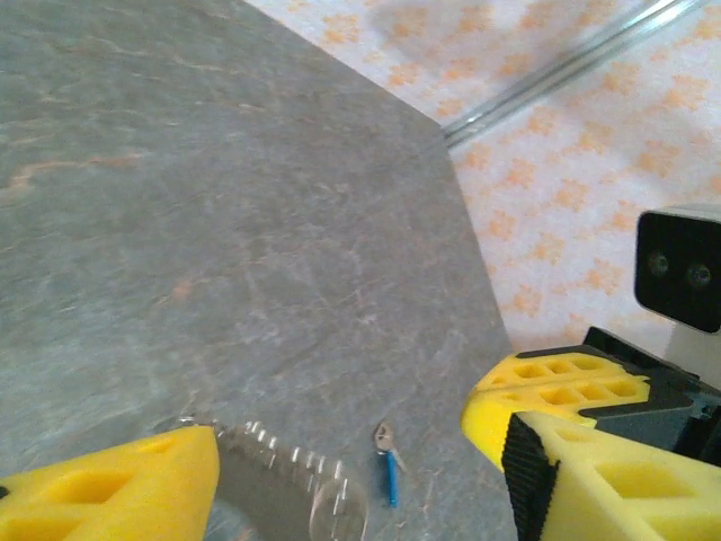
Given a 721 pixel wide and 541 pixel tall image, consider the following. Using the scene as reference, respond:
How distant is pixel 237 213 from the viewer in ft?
1.232

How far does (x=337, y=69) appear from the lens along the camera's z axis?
599mm

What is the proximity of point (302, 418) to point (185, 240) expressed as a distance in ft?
0.543

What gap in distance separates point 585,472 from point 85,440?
0.257m

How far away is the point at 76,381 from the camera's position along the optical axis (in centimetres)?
24.4

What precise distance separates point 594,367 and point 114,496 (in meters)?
0.170

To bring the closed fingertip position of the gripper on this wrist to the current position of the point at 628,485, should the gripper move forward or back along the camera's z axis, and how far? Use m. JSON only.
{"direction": "back", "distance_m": 0.022}

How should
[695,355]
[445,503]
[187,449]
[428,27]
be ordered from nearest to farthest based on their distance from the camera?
[187,449] < [695,355] < [445,503] < [428,27]

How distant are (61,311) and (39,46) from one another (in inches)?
7.26

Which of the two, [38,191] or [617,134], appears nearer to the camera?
[38,191]

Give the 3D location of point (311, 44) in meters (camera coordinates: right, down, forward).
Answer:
(-0.056, -0.293, 0.569)

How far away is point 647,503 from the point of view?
0.058 m

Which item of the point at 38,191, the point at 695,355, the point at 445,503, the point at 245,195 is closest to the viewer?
the point at 695,355

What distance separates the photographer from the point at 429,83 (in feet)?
2.331

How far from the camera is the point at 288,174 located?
0.444m

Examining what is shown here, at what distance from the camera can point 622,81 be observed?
679 mm

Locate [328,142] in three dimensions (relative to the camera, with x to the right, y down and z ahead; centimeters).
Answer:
(-3.1, -15.1, 51.8)

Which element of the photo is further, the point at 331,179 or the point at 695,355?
the point at 331,179

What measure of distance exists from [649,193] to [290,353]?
591mm

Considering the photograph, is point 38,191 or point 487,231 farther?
point 487,231

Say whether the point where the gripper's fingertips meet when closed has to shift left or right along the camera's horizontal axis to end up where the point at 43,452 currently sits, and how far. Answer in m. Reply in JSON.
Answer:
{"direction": "left", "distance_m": 0.159}

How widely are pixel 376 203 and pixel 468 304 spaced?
214mm

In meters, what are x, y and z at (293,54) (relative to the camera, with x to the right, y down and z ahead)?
(-0.074, -0.260, 0.529)

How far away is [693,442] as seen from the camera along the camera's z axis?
0.487 ft

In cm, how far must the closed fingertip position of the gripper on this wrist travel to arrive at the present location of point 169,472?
3.8

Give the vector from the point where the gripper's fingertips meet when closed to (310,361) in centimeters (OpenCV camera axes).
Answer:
(-4.0, 4.2, 28.7)

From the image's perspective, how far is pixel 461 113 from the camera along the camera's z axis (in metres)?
0.807
